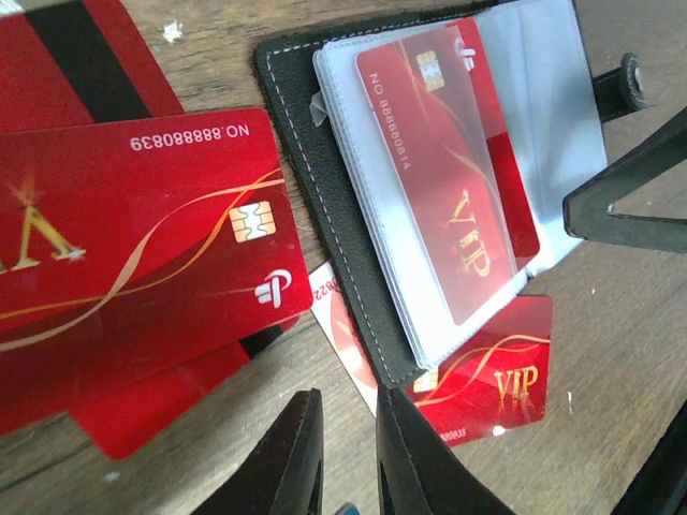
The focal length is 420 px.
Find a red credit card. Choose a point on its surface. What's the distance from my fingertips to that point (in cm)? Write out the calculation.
Where the fingertips would meet: pixel (350, 414), depth ≈ 9.5 cm
Red credit card: pixel (161, 217), depth ≈ 9.3 cm
Ahead = object depth - fingertip depth = 9.3 - 9.5 = -0.2 cm
Right of the fingertips ≈ -4.2 cm
Down from the fingertips ≈ -4.4 cm
Distance = √(ahead² + right² + down²) = √((-0.2)² + (-4.2)² + (-4.4)²) = 6.1 cm
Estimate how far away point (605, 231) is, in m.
0.147
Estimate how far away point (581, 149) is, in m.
0.173
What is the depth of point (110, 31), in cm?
8.7
